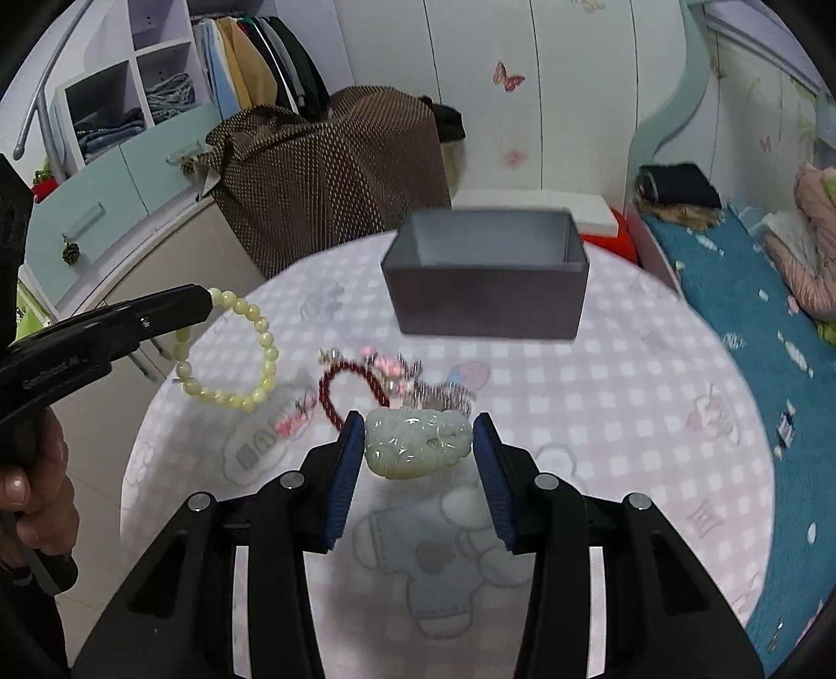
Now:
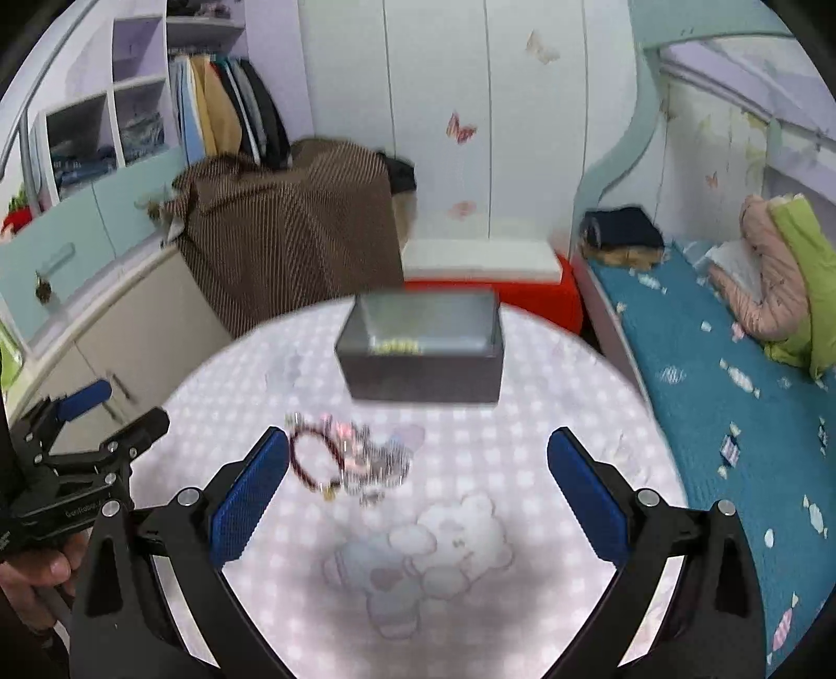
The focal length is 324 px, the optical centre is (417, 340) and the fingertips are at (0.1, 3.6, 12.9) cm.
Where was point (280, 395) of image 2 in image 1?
[316, 329]
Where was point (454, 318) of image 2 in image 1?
[523, 234]
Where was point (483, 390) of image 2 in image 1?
[561, 321]
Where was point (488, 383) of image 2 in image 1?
[569, 310]
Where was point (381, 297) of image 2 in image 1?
[435, 213]
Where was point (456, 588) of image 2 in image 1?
[524, 574]
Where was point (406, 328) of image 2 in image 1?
[466, 245]
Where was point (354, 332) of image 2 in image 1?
[404, 251]
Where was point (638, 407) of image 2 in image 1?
[726, 357]
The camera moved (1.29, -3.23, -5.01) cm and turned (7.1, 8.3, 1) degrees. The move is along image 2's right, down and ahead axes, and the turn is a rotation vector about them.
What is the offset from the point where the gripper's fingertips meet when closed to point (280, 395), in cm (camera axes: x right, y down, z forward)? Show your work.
In image 1: (316, 329)
Lens distortion: too large to triangulate
Depth ≈ 32.6 cm
Right of the camera ≈ -14.9 cm
Down from the camera ≈ 6.0 cm
From the fingertips = (right, down, depth) − fingertips = (-14.9, 6.0, 32.6) − (0.1, 3.6, 12.9) = (-15.0, 2.4, 19.7) cm
Between the fingers? no
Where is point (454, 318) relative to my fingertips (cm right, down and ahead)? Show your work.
In image 1: (523, 234)
Lens distortion: too large to triangulate
Depth ≈ 34.4 cm
Right of the camera = (x − centre x) × depth ÷ focal length = (454 − 417) × 34.4 ÷ 324 = 3.9 cm
Down from the camera = (y − centre y) × depth ÷ focal length = (318 − 340) × 34.4 ÷ 324 = -2.3 cm
From the fingertips = (right, down, depth) − fingertips = (3.9, -2.3, 34.4) − (0.1, 3.6, 12.9) = (3.8, -5.9, 21.5) cm
Between the fingers? no
